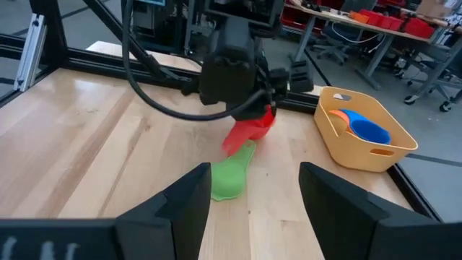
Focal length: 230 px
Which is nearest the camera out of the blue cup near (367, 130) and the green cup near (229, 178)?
green cup
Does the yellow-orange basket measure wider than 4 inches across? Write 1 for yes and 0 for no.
1
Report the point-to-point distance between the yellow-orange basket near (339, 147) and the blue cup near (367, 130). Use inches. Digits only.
3.4
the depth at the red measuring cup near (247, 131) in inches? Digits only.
15.1
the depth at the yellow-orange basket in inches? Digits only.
17.2
